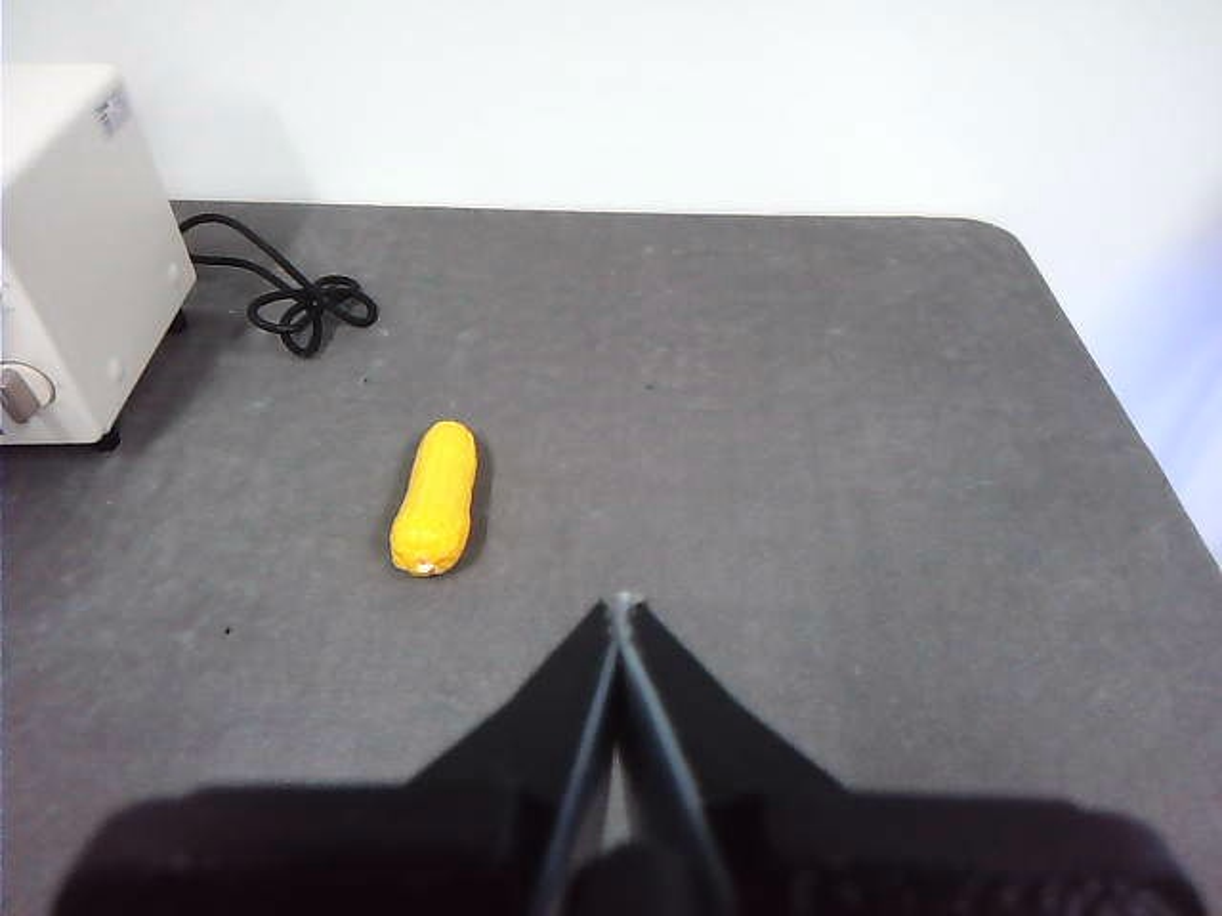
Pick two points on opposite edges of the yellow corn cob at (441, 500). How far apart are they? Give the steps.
Actual size ~ 4.1 cm
Edges: (408, 489), (469, 510)
Size in pixels = sqrt((469 - 408)**2 + (510 - 489)**2) = 65 px
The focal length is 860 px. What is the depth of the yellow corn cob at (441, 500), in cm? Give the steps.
Distance = focal length * actual size / size in pixels = 860 * 4.1 / 65 = 54.2 cm
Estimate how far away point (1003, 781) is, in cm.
45.2
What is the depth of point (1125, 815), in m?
0.438
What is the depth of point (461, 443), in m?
0.578
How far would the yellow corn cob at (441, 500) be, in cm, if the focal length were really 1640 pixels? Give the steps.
Distance = focal length * actual size / size in pixels = 1640 * 4.1 / 65 = 103.4 cm
